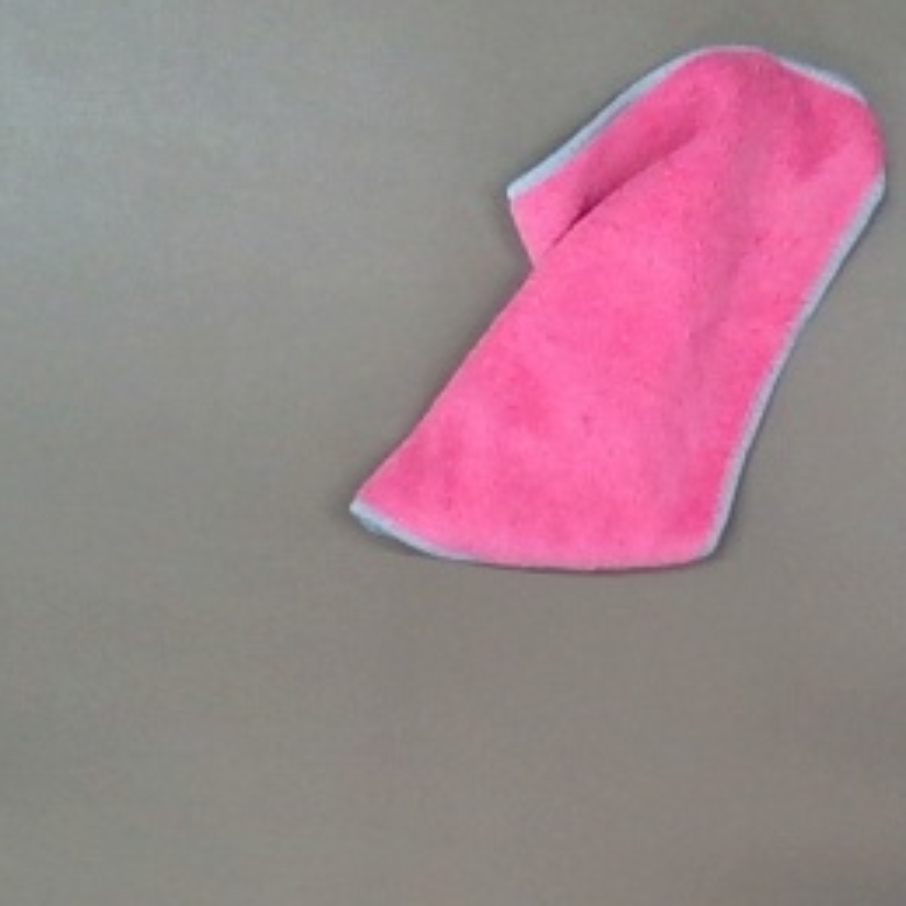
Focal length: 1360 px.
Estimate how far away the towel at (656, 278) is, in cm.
53.7
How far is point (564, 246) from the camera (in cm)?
53.0
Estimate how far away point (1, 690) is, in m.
0.577
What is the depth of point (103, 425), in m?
0.555
